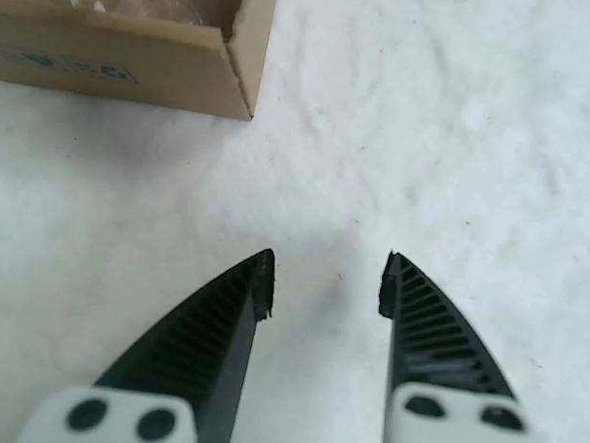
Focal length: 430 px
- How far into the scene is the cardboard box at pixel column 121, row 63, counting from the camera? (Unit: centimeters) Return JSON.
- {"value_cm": 12.5}
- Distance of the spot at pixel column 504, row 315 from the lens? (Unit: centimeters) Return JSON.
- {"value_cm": 14.8}
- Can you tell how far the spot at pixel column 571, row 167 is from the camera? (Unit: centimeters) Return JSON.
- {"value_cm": 15.3}
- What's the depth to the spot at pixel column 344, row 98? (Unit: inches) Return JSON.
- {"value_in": 6.3}
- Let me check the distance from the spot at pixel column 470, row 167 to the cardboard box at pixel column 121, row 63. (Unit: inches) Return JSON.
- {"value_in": 4.7}
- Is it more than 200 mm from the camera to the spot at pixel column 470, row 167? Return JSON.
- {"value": false}
